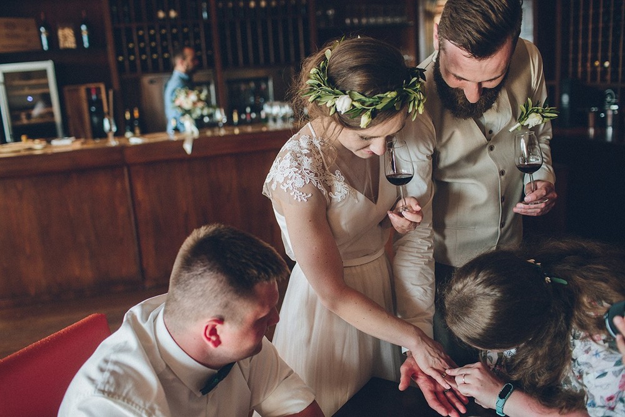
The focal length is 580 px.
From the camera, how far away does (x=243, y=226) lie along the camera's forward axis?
4668 millimetres

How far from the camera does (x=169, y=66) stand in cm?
635

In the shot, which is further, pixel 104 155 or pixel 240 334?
pixel 104 155

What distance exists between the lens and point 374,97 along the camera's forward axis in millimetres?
1468

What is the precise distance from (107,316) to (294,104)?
9.17 feet

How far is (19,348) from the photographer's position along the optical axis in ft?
12.0

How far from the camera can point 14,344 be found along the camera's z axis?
3.76 m

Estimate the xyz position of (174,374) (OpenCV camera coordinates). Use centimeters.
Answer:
(-30, 36, 128)

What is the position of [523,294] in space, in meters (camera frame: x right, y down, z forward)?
(0.52, 0.21, 1.45)

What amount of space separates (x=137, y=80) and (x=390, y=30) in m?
3.06

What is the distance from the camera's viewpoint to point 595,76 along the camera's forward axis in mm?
5551

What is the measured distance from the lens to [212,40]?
624 centimetres

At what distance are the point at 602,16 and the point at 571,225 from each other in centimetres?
206

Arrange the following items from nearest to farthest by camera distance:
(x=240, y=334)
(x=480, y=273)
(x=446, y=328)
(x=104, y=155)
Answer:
(x=240, y=334) < (x=480, y=273) < (x=446, y=328) < (x=104, y=155)

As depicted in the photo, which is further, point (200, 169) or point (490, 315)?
point (200, 169)

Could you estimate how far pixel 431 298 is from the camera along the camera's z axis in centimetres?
183

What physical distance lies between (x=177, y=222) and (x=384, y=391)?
129 inches

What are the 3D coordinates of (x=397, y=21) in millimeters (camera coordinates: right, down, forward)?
(991, -2170, 6766)

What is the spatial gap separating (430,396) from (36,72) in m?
6.04

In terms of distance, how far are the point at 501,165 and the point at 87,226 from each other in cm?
329

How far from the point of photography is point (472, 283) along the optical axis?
4.89ft

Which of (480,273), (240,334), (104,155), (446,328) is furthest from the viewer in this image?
(104,155)
